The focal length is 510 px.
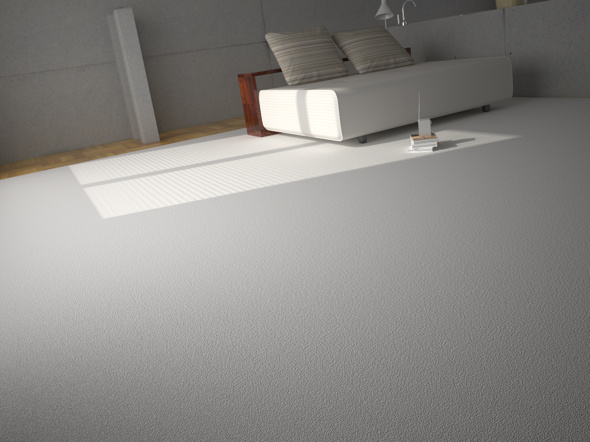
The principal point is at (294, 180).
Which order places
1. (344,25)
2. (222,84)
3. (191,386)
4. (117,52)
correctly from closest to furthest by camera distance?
1. (191,386)
2. (117,52)
3. (222,84)
4. (344,25)

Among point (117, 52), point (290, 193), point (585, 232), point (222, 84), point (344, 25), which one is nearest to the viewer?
point (585, 232)

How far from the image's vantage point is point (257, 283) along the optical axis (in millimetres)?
2058

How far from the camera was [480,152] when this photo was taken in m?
3.63

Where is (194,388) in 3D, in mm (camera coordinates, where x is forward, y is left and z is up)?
(1449, 286, -592)

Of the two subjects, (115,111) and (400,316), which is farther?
(115,111)

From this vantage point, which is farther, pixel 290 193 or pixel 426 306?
pixel 290 193

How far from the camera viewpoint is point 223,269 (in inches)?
88.3

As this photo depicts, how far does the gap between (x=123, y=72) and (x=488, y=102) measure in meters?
4.65

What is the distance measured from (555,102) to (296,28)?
4462 mm

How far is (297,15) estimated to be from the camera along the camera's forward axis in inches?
328

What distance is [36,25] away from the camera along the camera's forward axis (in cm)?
661

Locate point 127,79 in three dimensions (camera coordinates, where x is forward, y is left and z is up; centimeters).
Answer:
(690, 227, 136)

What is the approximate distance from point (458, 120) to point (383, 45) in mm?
1492

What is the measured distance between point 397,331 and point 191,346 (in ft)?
2.19

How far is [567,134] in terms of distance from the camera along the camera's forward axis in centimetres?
378

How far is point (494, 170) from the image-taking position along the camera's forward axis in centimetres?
314

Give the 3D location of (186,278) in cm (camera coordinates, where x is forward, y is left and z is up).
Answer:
(220, 47, -43)

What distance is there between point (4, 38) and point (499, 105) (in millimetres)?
6054

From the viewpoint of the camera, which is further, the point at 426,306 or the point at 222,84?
the point at 222,84

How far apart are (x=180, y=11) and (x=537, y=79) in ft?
16.1

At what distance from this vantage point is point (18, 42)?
655 centimetres

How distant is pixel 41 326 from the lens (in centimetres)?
197
